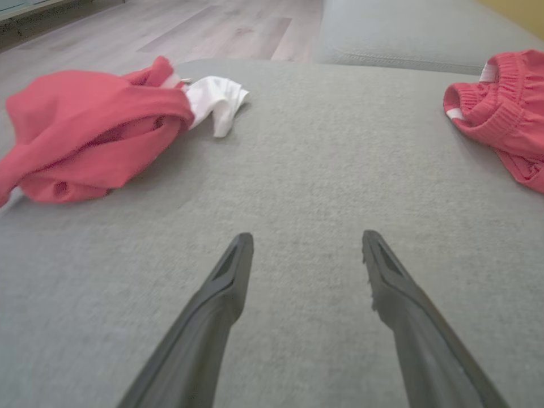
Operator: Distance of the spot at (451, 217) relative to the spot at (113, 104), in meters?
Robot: 0.217 metres.
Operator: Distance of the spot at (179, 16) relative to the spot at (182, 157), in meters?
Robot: 2.369 metres.
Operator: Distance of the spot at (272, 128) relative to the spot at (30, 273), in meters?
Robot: 0.191 metres.
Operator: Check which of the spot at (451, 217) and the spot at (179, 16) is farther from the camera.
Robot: The spot at (179, 16).
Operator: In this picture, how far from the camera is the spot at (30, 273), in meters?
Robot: 0.170 metres.
